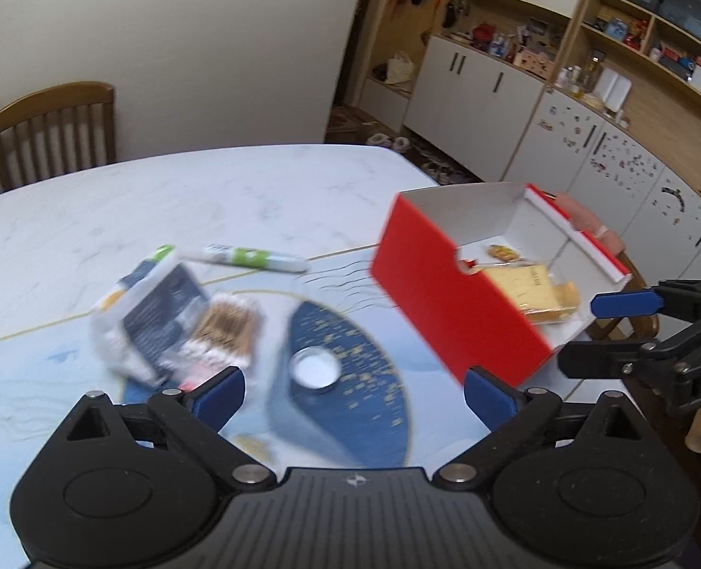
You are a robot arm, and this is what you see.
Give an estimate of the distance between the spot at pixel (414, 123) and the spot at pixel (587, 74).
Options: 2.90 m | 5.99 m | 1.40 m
1.40 m
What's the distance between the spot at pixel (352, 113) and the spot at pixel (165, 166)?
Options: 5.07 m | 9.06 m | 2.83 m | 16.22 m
2.83 m
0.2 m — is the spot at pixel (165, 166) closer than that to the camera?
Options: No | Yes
No
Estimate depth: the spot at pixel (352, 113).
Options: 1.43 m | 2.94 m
2.94 m
